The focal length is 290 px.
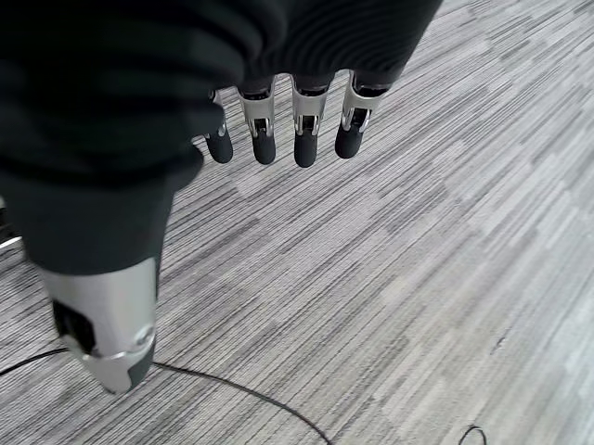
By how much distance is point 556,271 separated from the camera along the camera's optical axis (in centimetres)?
85.9

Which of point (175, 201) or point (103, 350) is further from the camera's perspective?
point (175, 201)

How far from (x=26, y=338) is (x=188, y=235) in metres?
0.260

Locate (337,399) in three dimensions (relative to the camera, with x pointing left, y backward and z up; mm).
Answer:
(-102, -560, -310)

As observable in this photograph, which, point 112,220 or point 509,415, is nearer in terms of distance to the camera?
point 112,220

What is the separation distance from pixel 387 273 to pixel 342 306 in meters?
0.136

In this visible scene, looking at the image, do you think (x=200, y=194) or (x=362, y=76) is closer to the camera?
(x=362, y=76)

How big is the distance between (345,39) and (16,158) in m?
0.077

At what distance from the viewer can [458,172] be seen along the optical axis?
78.3 centimetres

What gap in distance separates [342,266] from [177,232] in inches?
13.06

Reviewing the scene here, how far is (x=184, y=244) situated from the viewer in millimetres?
501

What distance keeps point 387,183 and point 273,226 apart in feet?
1.018

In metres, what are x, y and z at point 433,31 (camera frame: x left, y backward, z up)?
(-0.415, -0.811, 0.569)

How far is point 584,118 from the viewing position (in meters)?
0.989

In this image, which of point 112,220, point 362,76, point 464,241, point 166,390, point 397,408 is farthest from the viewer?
point 464,241

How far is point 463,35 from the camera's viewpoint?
85.0 centimetres

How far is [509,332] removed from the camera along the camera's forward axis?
2.498ft

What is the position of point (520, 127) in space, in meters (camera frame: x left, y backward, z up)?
(-0.712, -0.882, 0.329)

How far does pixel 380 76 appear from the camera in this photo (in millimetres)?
84

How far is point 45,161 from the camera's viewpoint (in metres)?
0.061

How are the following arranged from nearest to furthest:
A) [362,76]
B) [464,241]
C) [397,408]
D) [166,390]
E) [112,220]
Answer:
[112,220]
[362,76]
[166,390]
[397,408]
[464,241]

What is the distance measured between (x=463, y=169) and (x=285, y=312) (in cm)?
62.8

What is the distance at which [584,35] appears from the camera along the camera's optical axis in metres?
1.062
